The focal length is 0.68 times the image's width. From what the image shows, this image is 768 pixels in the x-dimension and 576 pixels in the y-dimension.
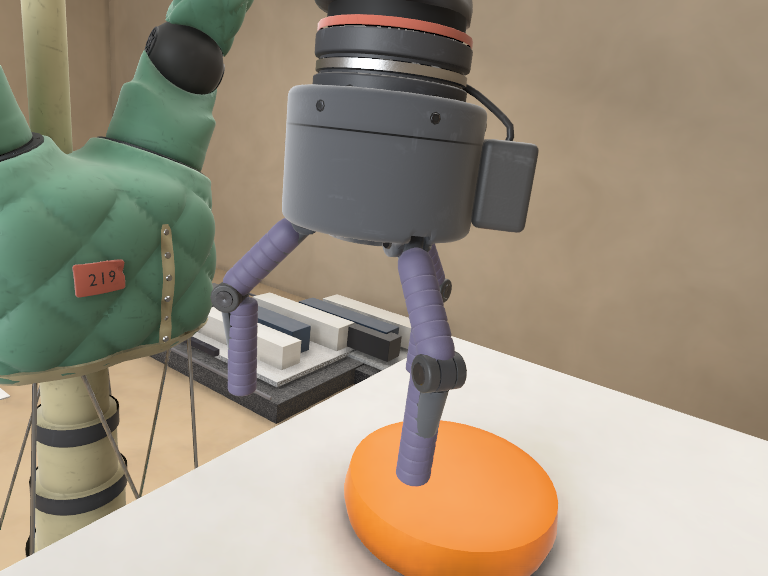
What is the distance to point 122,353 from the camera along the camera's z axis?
0.735 m

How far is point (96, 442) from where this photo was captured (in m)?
0.855

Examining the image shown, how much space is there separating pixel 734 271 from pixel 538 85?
4.118ft

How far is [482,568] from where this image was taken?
0.315 m

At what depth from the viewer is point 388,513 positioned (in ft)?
1.096

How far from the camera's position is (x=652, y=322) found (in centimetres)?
252.1

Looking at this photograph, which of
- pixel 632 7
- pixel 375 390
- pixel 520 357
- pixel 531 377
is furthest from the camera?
pixel 520 357

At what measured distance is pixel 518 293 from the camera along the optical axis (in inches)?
113.22

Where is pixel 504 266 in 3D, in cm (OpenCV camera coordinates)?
(66.4, -11.8, 289.5)

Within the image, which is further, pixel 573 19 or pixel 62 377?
pixel 573 19

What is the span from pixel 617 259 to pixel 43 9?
2460 mm

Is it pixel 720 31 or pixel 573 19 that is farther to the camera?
pixel 573 19

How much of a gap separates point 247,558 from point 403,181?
26.5 centimetres

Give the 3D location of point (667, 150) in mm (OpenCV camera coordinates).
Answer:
(1276, -619, 2365)

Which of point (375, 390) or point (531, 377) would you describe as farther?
point (531, 377)

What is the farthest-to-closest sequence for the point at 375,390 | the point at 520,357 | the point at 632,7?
the point at 520,357 > the point at 632,7 > the point at 375,390

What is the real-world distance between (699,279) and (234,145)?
315.9 centimetres

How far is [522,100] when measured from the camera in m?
2.688

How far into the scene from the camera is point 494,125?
279.2 cm

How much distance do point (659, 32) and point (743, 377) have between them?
61.94 inches

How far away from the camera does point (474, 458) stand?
1.306 feet

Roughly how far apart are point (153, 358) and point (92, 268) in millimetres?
2145

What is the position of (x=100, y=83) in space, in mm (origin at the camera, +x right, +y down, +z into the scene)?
(-2492, -1797, 4617)
